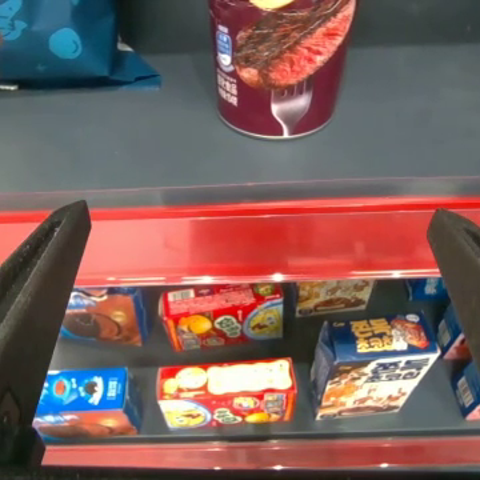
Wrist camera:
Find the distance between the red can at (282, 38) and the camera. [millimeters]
About 185 millimeters from the camera.

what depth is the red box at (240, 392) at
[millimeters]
Roughly 449 millimeters from the viewpoint.

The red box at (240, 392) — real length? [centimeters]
My estimate is 14.4 centimeters.

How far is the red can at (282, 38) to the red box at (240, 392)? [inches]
Somewhere around 14.1 inches.

